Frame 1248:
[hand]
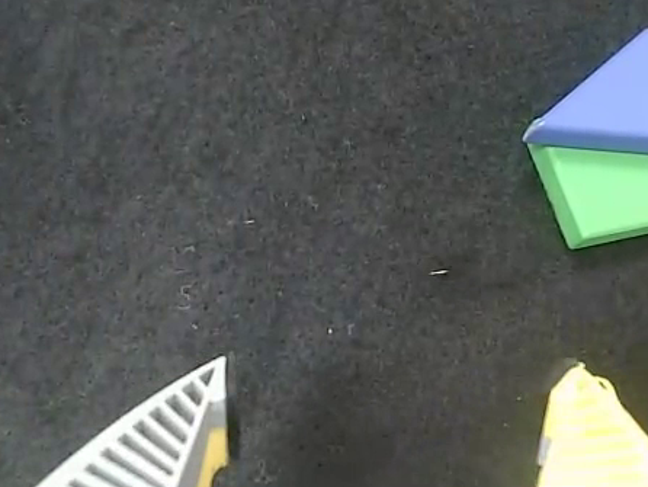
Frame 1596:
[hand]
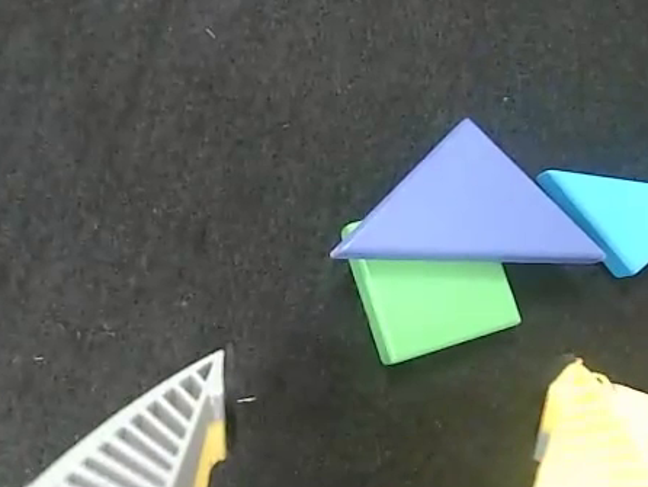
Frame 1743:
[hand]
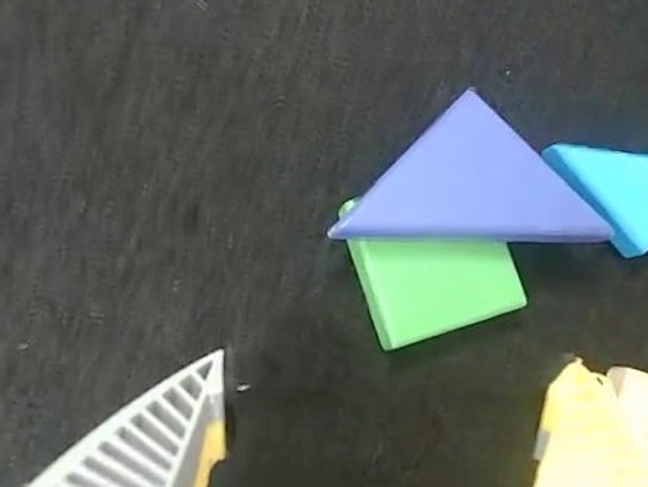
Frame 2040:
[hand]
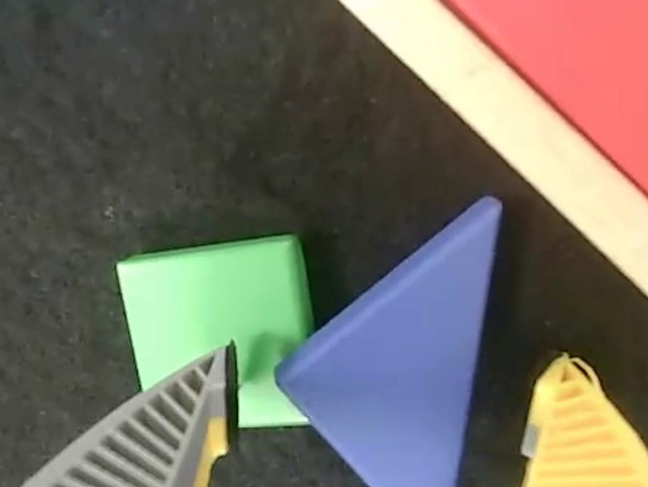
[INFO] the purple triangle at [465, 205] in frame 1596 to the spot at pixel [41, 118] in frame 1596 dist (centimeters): 10.5
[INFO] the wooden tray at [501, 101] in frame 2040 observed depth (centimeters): 10.6
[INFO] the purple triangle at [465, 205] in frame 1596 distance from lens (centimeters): 15.7
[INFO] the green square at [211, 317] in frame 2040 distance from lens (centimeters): 12.0
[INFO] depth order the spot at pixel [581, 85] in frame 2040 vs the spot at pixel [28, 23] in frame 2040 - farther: spot at pixel [28, 23] in frame 2040
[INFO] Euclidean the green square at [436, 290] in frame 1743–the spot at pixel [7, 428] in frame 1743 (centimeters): 10.0
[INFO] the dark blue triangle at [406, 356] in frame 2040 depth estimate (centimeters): 11.0
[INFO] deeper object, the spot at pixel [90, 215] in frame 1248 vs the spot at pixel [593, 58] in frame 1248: spot at pixel [593, 58] in frame 1248
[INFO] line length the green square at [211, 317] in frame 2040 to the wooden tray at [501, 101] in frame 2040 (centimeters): 6.1
